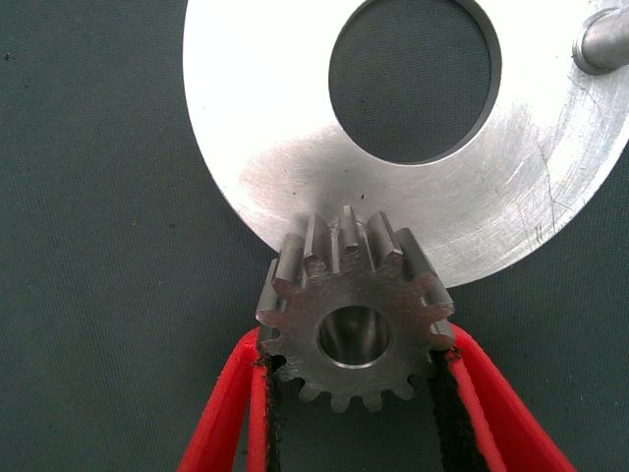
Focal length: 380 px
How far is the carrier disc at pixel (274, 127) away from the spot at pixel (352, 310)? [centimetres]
6.2 cm
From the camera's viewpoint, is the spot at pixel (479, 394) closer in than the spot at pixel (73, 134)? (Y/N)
Y
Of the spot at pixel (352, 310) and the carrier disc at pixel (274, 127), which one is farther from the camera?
the carrier disc at pixel (274, 127)
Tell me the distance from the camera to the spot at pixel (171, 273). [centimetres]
13.6 cm
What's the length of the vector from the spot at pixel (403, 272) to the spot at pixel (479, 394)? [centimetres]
2.9 cm
